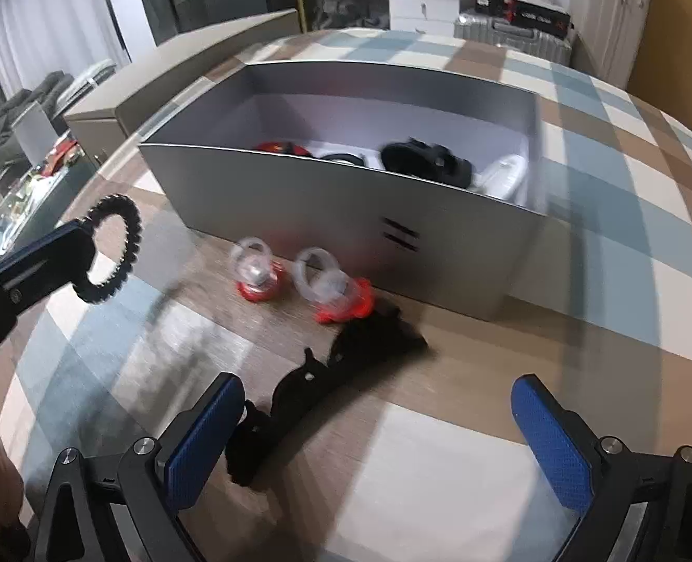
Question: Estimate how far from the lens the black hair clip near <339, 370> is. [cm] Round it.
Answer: Around 12 cm.

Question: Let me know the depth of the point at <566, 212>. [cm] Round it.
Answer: Around 16 cm.

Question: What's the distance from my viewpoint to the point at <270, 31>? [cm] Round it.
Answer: Around 40 cm.

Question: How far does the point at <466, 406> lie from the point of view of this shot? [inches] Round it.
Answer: Around 4 in.

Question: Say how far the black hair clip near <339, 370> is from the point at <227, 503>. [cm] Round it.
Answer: Around 7 cm.

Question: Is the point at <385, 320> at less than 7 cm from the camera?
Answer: No.

